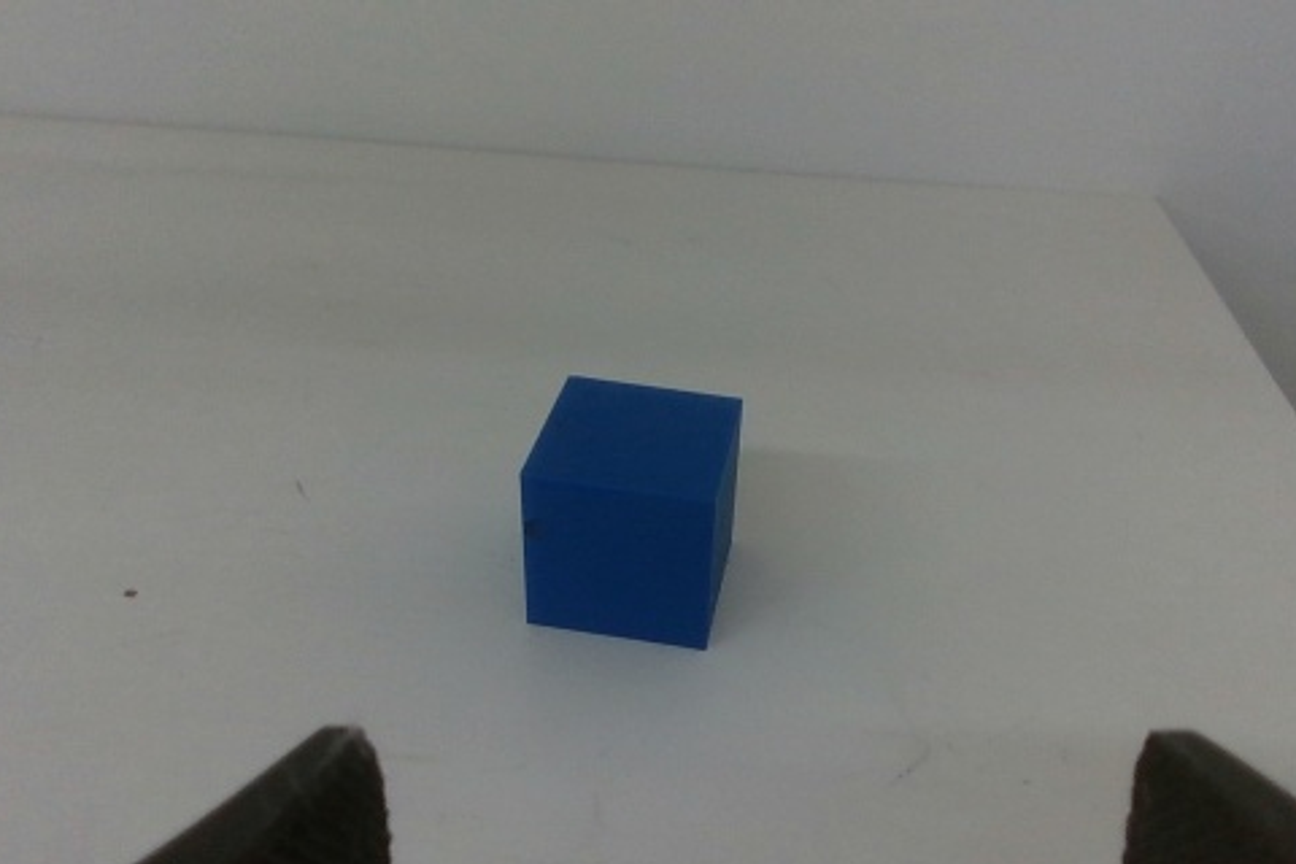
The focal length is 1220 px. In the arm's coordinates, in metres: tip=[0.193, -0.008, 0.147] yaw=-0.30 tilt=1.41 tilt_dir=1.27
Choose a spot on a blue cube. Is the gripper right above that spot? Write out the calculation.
Blue cube: pixel (625, 508)
Spot straight below the gripper: below the image
Offset right in the image ≈ -0.023 m
Offset up in the image ≈ 0.172 m
Image right, in the arm's axes = (cos(yaw), sin(yaw)) = (cos(-0.30), sin(-0.30)) = (0.955, -0.296)
Image up, in the arm's axes = (-sin(yaw), cos(yaw)) = (0.296, 0.955)
Move = offset right * image right + offset up * image up = -0.023 * (0.955, -0.296) + 0.172 * (0.296, 0.955) = (0.029, 0.171) m
Goal = tip + move = (0.193, -0.008) + (0.029, 0.171) = (0.222, 0.163) m
Length of the move = sqrt(0.029^2 + 0.171^2) = 0.173 m
Lined up (within 0.02 m)? 0.173 >= 0.02, so no
